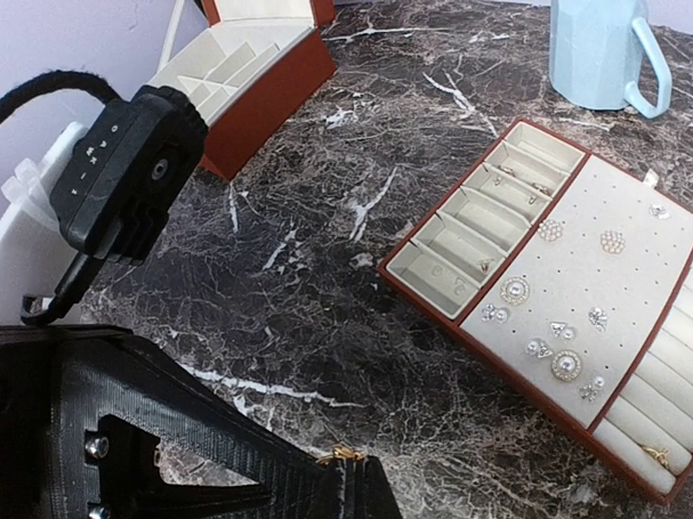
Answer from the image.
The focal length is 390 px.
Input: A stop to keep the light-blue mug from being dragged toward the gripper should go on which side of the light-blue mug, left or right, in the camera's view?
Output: left
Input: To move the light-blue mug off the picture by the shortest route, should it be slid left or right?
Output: right
